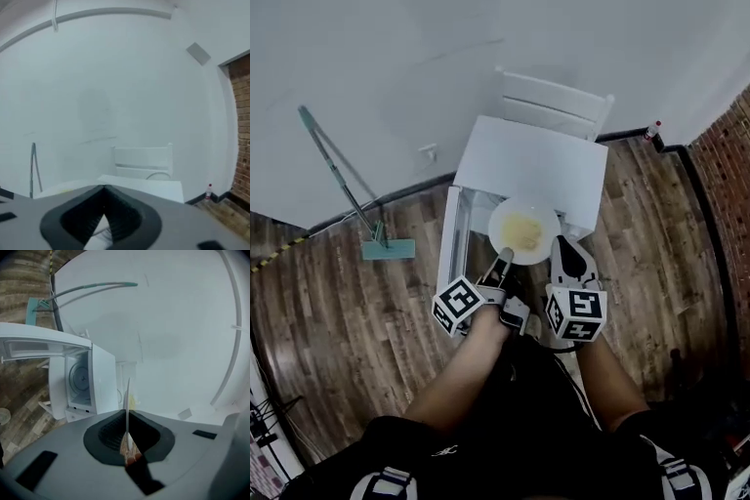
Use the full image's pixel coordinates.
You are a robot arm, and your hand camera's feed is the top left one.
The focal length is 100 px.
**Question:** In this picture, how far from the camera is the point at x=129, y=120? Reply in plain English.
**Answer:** Roughly 0.740 metres from the viewpoint.

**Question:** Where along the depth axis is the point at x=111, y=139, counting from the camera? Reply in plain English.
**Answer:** 0.711 metres from the camera.

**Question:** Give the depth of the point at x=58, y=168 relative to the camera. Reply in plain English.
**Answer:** That's 0.627 metres.

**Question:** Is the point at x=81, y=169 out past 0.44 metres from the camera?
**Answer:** yes

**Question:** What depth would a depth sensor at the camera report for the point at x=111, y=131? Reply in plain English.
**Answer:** Maybe 0.713 metres.

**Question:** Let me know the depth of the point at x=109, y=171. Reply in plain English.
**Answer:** Roughly 0.702 metres from the viewpoint.

